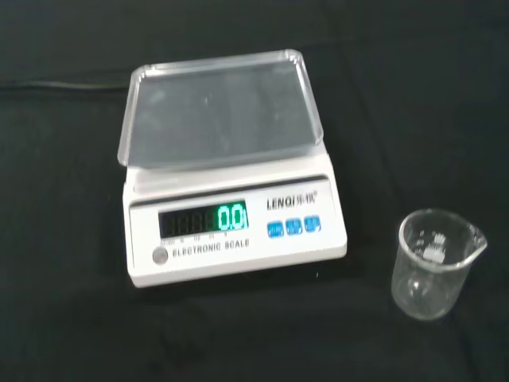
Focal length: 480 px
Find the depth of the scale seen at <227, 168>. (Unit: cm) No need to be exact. 44 centimetres
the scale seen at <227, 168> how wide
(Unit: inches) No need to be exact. 7 inches
